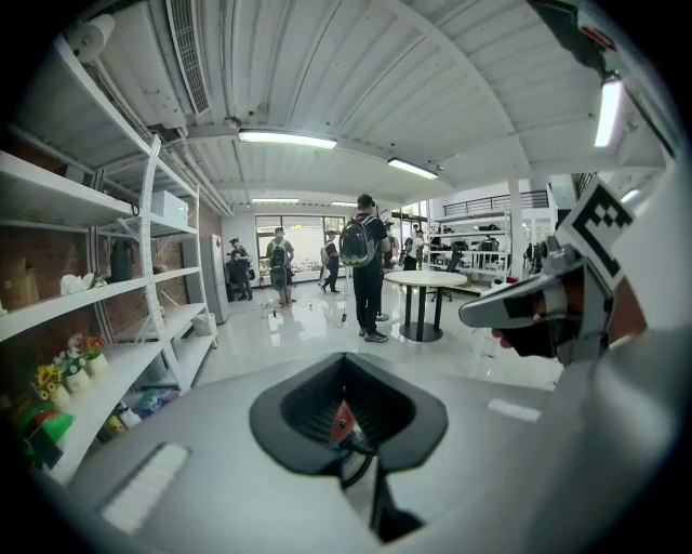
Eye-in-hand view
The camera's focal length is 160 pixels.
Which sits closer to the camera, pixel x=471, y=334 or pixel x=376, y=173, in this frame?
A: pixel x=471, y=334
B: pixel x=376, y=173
A: pixel x=471, y=334
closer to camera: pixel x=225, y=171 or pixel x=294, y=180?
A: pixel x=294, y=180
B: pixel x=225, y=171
B: pixel x=225, y=171
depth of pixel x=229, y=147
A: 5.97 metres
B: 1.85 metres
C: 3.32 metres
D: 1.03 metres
B: 1.85 metres
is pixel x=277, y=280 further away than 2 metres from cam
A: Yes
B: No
A: Yes
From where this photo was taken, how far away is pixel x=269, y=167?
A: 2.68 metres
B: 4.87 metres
A: 2.68 metres
